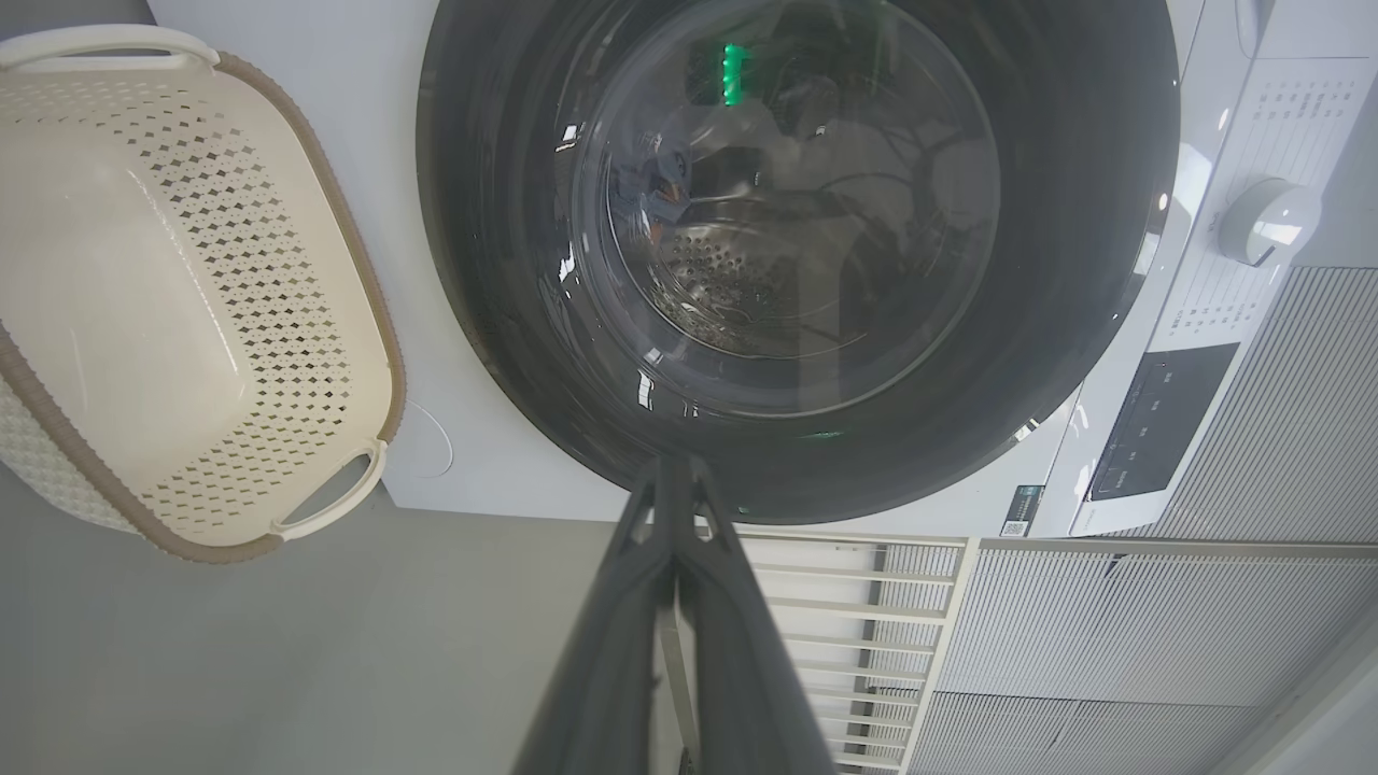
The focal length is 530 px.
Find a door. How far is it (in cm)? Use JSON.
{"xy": [486, 270], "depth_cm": 36.7}
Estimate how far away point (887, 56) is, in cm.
31.2
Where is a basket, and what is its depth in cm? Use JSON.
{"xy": [182, 216], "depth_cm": 38.1}
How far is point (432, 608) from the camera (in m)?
0.67
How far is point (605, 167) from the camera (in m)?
0.37
